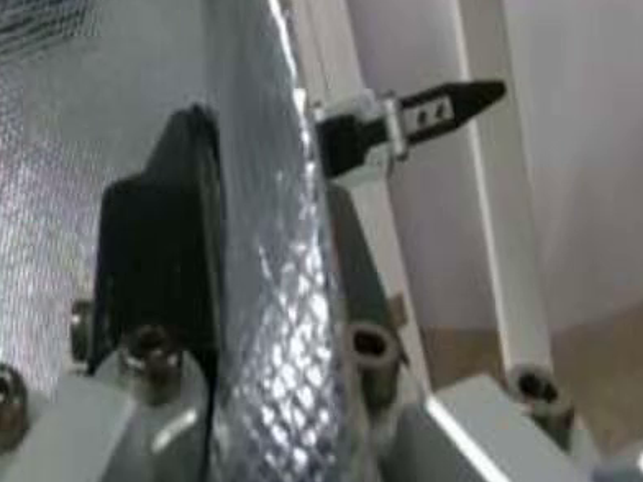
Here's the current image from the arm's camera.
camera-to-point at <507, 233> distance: 95 cm
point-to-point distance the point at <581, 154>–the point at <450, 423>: 139 cm
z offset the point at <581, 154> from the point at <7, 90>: 125 cm
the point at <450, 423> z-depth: 9 cm
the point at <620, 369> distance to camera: 139 cm
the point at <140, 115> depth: 16 cm
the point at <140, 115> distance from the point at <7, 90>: 3 cm
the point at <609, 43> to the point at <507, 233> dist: 54 cm
